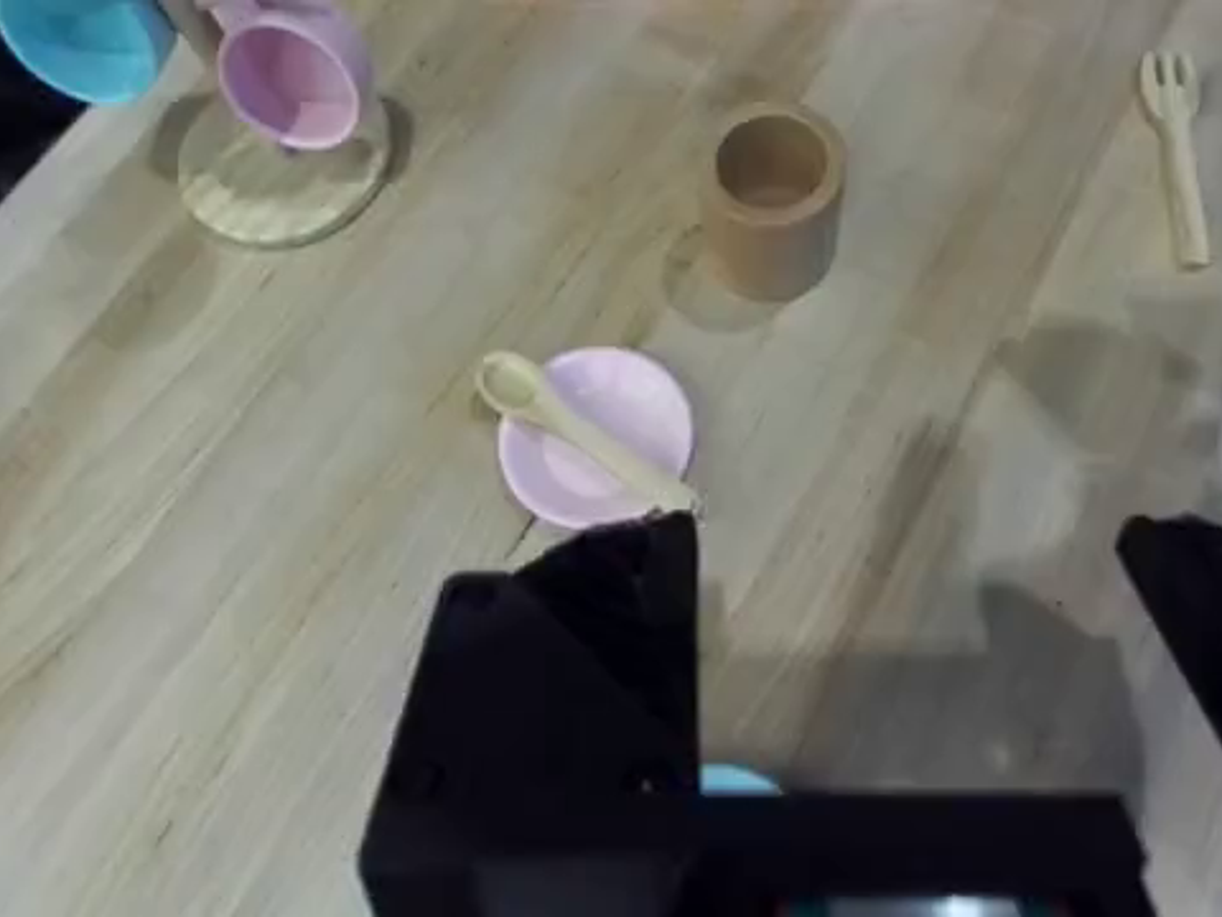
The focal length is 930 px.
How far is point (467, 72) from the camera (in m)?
0.46
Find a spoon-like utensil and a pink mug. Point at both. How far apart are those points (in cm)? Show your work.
Spoon-like utensil: pixel (581, 436), depth ≈ 37.1 cm
Pink mug: pixel (291, 72), depth ≈ 38.1 cm
Difference in the image plane ≈ 19.2 cm
Depth difference = 38.1 - 37.1 = 1.0 cm
Total distance = √(difference in the image plane² + depth difference²) = √(19.2² + 1.0²) = 19.2 cm
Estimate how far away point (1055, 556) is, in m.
0.36
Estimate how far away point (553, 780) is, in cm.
8.6
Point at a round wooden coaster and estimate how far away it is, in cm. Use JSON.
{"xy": [276, 187], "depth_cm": 42.8}
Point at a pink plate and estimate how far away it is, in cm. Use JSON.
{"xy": [627, 403], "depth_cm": 38.5}
